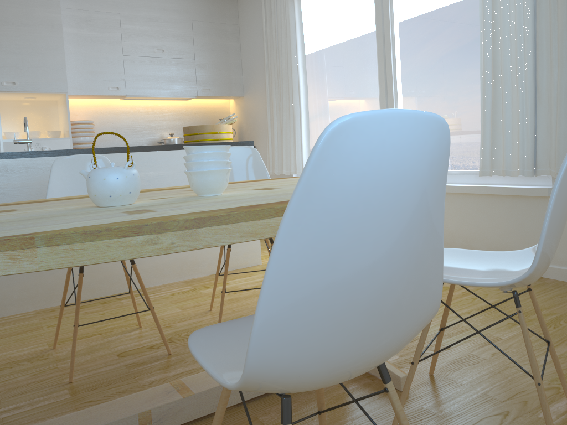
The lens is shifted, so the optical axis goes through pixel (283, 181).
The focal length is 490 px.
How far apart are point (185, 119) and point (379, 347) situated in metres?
5.37

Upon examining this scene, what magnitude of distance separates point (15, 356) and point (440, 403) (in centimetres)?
184

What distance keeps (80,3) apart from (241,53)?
1.82m

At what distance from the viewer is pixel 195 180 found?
4.91 ft

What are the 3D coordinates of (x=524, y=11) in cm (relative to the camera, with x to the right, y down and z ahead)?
(138, -98, 282)

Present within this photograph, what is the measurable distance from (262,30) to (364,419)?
4472 millimetres

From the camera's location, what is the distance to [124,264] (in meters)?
2.37

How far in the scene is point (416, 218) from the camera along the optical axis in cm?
79

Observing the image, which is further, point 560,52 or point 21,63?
point 21,63

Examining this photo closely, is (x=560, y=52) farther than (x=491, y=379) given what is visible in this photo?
Yes

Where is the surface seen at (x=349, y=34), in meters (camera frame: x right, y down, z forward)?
(0.59, -1.32, 4.37)

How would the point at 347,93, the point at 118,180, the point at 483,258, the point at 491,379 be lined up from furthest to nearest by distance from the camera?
the point at 347,93
the point at 491,379
the point at 483,258
the point at 118,180

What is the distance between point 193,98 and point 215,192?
14.3 ft

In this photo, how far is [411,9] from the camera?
375 cm

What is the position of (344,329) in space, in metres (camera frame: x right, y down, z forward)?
(0.10, 0.23, 0.77)

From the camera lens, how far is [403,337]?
2.87ft

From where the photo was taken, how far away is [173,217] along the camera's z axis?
3.37ft

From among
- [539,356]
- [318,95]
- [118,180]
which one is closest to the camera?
[118,180]

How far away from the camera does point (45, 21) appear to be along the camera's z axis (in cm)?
456

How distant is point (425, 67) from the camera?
368 cm

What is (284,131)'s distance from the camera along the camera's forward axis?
16.4 ft

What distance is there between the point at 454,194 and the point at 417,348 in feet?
7.19
